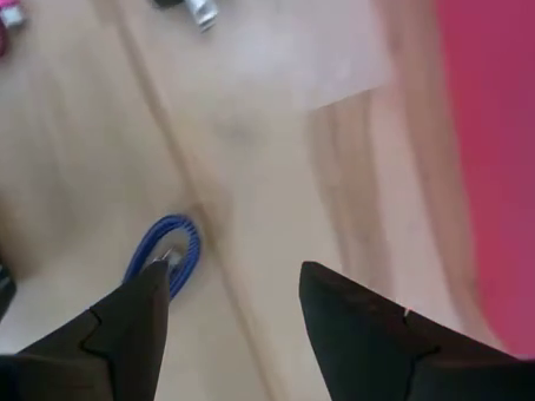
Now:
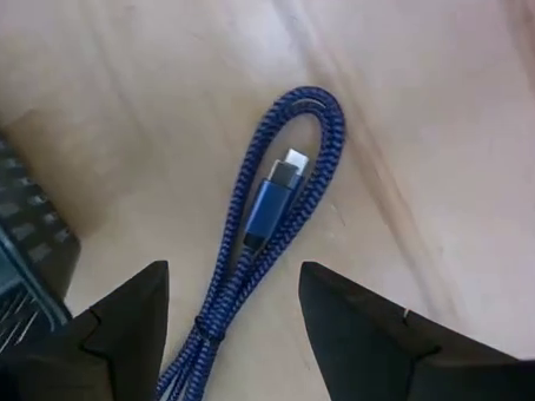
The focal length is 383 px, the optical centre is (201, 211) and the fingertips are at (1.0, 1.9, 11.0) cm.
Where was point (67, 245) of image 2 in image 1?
[5, 292]
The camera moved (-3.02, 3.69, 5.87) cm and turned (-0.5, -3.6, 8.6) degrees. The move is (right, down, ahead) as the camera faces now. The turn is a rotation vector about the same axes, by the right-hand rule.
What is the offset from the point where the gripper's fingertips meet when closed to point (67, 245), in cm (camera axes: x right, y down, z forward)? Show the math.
In image 1: (5, 292)
Lens distortion: small
Without the rotation = (5, 292) rotated by (0.5, 3.6, -8.6) degrees = (48, 312)
Disparity in y = 312 − 245 = 67 px
Pixels from centre = 312 − 211 = 101 px
Depth = (focal length × move down − pixels from centre × move ahead) ÷ disparity = (383 × 3.69 − 101 × 5.87) ÷ 67 = (1413.27 − 592.87) ÷ 67 = 820.4 ÷ 67 = 12.2 cm
Right of the camera = (x − centre x) × depth ÷ focal length = (67 − 201) × 12.2 ÷ 383 = -4.3 cm
Down from the camera = (y − centre y) × depth ÷ focal length = (245 − 211) × 12.2 ÷ 383 = 1.1 cm
From the fingertips = (right, down, depth) − fingertips = (-4.3, 1.1, 12.2) − (1.0, 1.9, 11.0) = (-5.3, -0.8, 1.2) cm
Between the fingers? no
